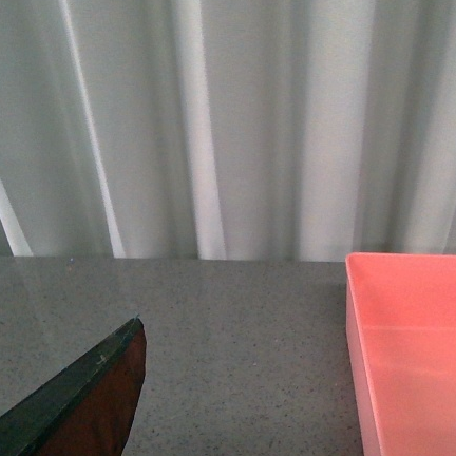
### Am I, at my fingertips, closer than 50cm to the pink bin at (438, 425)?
Yes

